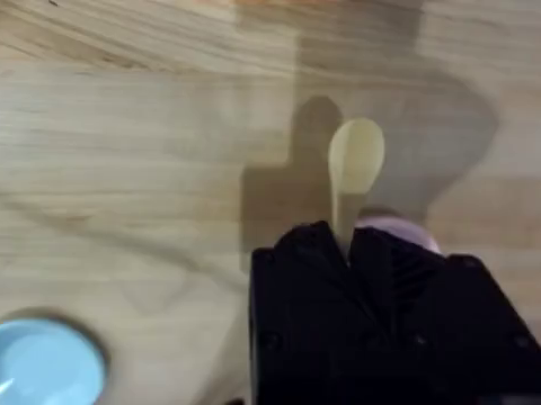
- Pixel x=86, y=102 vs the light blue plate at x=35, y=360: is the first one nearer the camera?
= Yes
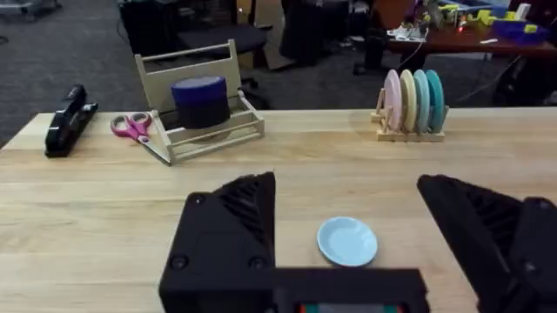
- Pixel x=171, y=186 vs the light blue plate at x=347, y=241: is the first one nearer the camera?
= No
